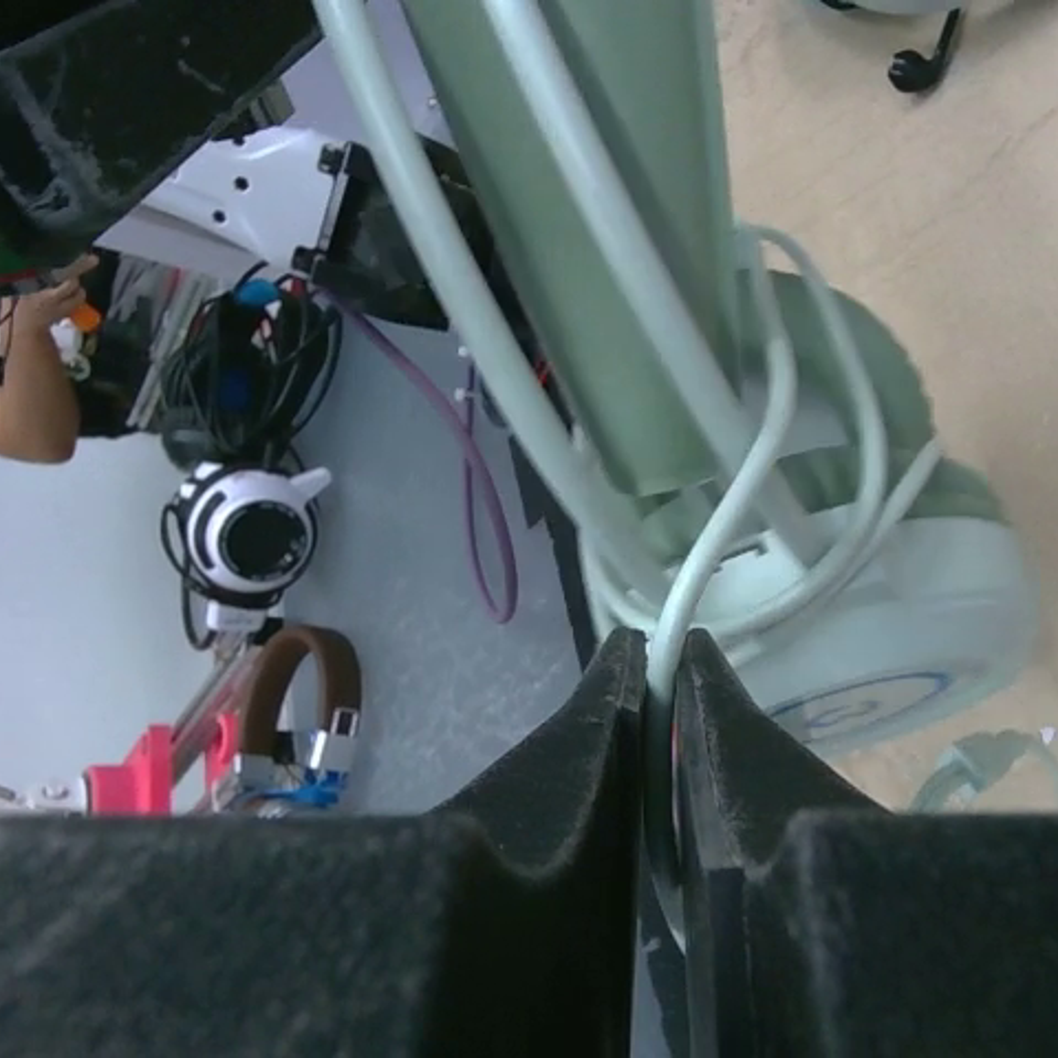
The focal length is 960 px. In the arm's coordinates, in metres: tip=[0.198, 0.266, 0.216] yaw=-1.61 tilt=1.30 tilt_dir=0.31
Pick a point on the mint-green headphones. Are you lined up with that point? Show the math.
Mint-green headphones: at (865, 596)
Spot straight below the gripper: (807, 658)
Error right in the picture ≈ 0.010 m
Error up in the picture ≈ 0.010 m
Picture right, in the arm's axes = (cos(yaw), sin(yaw)) = (cos(-1.61), sin(-1.61)) = (-0.039, -0.999)
Picture up, in the arm's axes = (-sin(yaw), cos(yaw)) = (0.999, -0.039)
Move = error right · picture right + error up · picture up = 0.010 · (-0.039, -0.999) + 0.010 · (0.999, -0.039) = (0.010, -0.010) m
New position = tip + move = (0.198, 0.266) + (0.010, -0.010) = (0.208, 0.256) m
Length of the move = √(0.010² + (-0.010)²) = 0.014 m
Lined up (within 0.02 m)? 0.014 < 0.02, so yes
